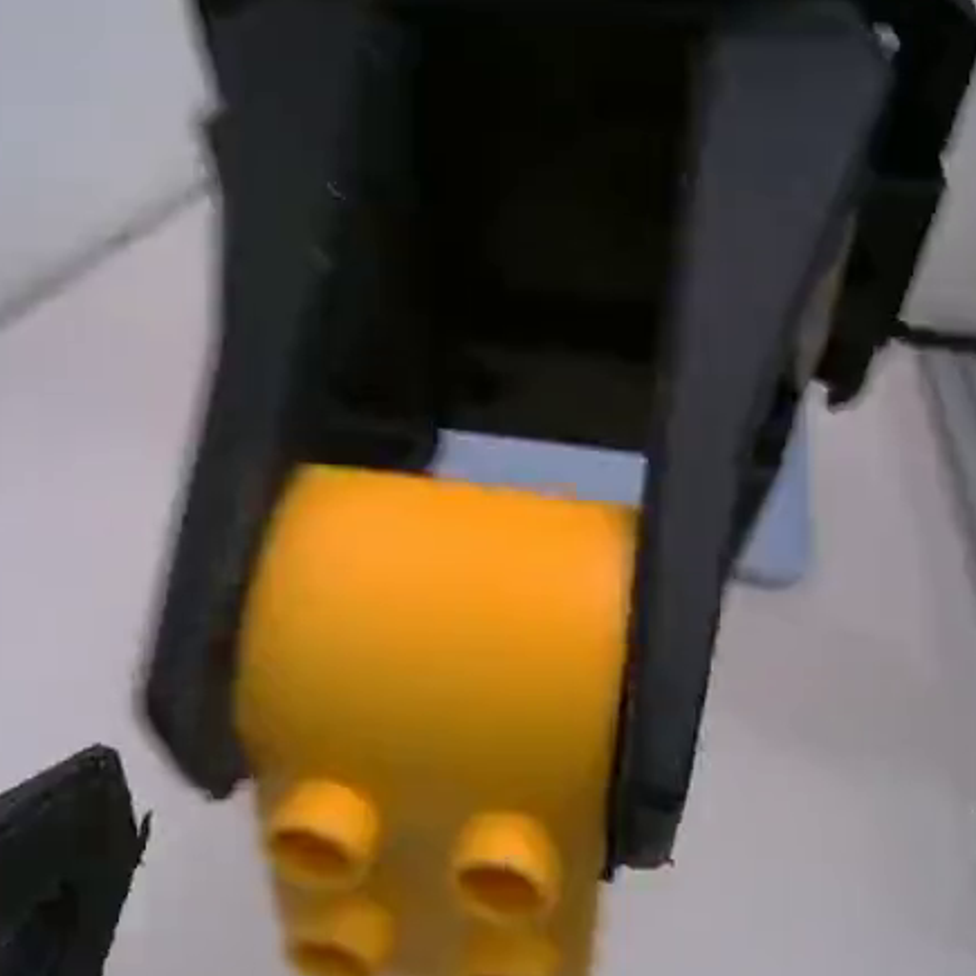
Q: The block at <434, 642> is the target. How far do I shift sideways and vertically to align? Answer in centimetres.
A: 1.1 cm to the left / 2.8 cm up
